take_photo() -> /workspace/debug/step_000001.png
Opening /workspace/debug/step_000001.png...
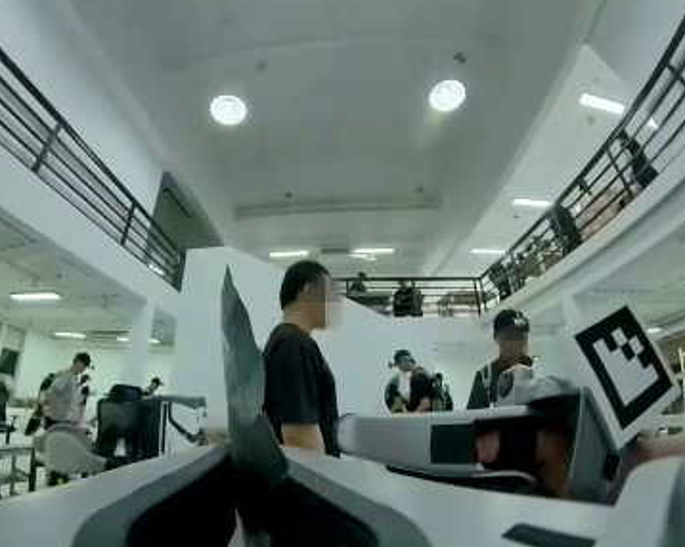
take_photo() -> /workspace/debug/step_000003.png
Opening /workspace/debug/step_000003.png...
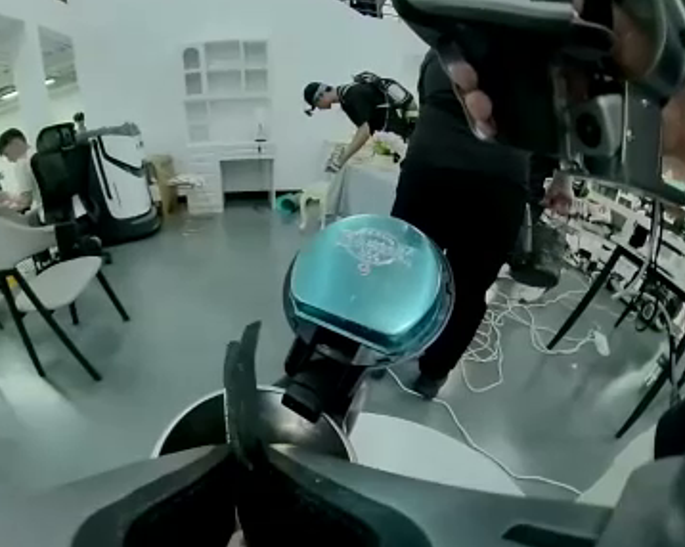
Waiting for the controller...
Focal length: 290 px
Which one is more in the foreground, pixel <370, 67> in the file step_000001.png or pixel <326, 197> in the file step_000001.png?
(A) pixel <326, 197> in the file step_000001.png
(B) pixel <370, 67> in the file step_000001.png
B
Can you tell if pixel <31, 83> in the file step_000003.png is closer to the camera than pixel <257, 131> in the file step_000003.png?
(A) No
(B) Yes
B
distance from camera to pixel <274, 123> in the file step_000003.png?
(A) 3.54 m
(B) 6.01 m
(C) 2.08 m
A
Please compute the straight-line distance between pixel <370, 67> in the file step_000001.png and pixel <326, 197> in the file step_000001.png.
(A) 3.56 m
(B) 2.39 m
A
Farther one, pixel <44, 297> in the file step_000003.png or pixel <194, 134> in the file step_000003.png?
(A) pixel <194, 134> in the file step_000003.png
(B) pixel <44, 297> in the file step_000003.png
A
